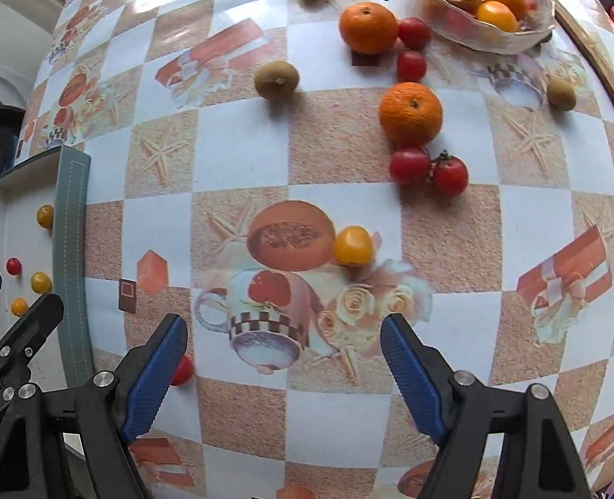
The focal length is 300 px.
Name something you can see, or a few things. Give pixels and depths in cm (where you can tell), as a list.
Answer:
- yellow tomato [353,245]: 15.1 cm
- glass bowl [526,32]

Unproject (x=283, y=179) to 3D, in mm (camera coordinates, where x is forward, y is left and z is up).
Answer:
(173, 14, 42)

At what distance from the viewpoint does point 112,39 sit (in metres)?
0.205

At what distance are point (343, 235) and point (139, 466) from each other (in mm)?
278

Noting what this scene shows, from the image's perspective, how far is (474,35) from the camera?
12.3 centimetres

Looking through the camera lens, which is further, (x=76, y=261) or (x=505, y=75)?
(x=76, y=261)

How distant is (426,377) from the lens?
0.075 metres

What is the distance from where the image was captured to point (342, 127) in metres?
0.168

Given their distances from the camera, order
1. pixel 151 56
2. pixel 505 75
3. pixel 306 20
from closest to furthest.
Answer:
pixel 505 75
pixel 306 20
pixel 151 56

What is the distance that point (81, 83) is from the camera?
0.211 meters

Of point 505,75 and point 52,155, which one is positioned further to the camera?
point 52,155

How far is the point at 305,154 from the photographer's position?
17.1 centimetres

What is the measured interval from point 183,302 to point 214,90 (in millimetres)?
151

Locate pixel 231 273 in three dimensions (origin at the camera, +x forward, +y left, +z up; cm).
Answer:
(17.9, 4.7, -1.5)

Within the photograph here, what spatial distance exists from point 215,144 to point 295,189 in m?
0.065

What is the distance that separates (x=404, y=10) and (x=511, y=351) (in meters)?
0.247

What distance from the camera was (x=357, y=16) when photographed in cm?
13.6

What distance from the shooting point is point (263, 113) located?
17.6cm
